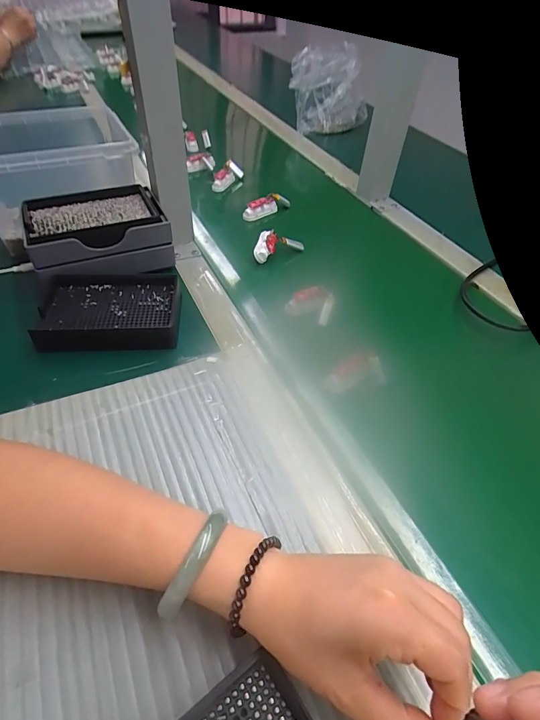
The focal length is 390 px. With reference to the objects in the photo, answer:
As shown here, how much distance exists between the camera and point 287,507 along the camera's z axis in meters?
0.29

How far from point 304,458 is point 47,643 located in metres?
0.20

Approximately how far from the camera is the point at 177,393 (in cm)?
36.6

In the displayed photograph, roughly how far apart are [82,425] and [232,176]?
1.657 feet

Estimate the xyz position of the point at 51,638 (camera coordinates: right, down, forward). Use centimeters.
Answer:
(-13.0, 16.5, 23.3)

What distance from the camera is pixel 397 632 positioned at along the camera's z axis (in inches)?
6.86

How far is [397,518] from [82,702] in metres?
0.23

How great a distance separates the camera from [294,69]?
80.2 cm

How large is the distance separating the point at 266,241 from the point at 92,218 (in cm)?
21.0

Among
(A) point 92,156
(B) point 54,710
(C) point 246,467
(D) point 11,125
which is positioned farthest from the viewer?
(D) point 11,125

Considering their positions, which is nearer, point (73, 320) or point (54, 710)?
point (54, 710)

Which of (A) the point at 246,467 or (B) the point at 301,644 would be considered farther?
(A) the point at 246,467

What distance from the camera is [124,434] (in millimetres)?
333

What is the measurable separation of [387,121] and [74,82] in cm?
88.8

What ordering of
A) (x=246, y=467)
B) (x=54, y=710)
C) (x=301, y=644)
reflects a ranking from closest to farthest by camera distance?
(x=301, y=644) < (x=54, y=710) < (x=246, y=467)

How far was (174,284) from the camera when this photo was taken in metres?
0.44

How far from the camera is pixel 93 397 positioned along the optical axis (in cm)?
35.6

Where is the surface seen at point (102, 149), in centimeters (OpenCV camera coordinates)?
(-19.1, -23.9, 44.6)

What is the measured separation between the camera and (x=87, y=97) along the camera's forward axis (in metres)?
1.06

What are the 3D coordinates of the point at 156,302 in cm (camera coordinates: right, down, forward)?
(-12.4, -6.3, 42.9)

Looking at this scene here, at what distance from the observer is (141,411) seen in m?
0.35

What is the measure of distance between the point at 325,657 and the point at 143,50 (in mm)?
467

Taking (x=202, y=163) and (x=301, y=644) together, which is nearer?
(x=301, y=644)
